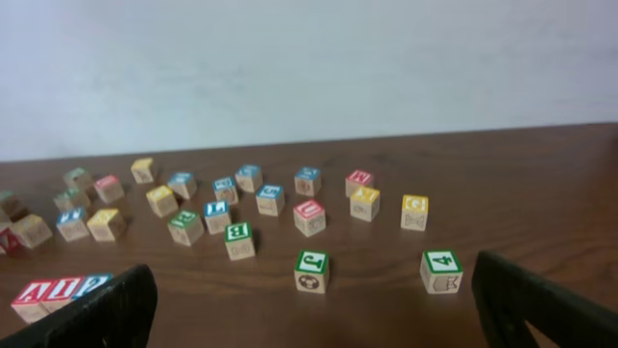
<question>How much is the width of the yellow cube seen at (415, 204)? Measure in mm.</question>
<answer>29 millimetres</answer>
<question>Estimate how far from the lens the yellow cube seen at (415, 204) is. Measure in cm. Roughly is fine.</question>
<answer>38 centimetres</answer>
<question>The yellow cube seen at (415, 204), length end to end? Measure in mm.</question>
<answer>41 millimetres</answer>
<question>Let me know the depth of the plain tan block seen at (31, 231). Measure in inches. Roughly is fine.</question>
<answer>16 inches</answer>
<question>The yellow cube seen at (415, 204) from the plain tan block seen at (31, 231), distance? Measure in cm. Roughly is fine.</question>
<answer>51 centimetres</answer>
